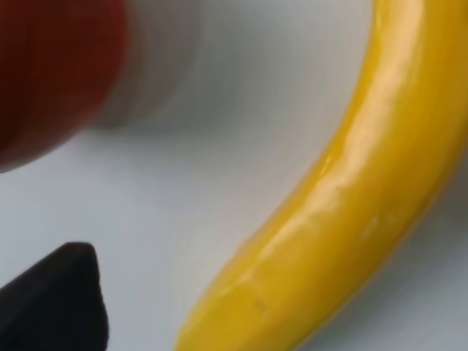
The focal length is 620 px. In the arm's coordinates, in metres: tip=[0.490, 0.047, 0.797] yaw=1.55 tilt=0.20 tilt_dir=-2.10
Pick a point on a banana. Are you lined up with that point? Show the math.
Banana: at (402, 114)
Spot straight below the gripper: (364, 174)
Error right in the image ≈ 0.010 m
Error up in the image ≈ 0.016 m
Image right, in the arm's axes = (cos(yaw), sin(yaw)) = (cos(1.55), sin(1.55)) = (0.021, 1.000)
Image up, in the arm's axes = (-sin(yaw), cos(yaw)) = (-1.000, 0.021)
Move = error right * image right + error up * image up = 0.010 * (0.021, 1.000) + 0.016 * (-1.000, 0.021) = (-0.016, 0.010) m
New position = tip + move = (0.490, 0.047) + (-0.016, 0.010) = (0.474, 0.057) m
Length of the move = sqrt((-0.016)^2 + 0.010^2) = 0.019 m
Lined up (within 0.02 m)? 0.019 < 0.02, so yes
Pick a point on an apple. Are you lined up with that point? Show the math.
Apple: at (39, 30)
Spot straight below the gripper: (364, 174)
Error right in the image ≈ -0.076 m
Error up in the image ≈ 0.038 m
Image right, in the arm's axes = (cos(yaw), sin(yaw)) = (cos(1.55), sin(1.55)) = (0.021, 1.000)
Image up, in the arm's axes = (-sin(yaw), cos(yaw)) = (-1.000, 0.021)
Move = error right * image right + error up * image up = -0.076 * (0.021, 1.000) + 0.038 * (-1.000, 0.021) = (-0.040, -0.075) m
New position = tip + move = (0.490, 0.047) + (-0.040, -0.075) = (0.450, -0.028) m
Length of the move = sqrt((-0.040)^2 + (-0.075)^2) = 0.085 m
Lined up (within 0.02 m)? 0.085 >= 0.02, so no
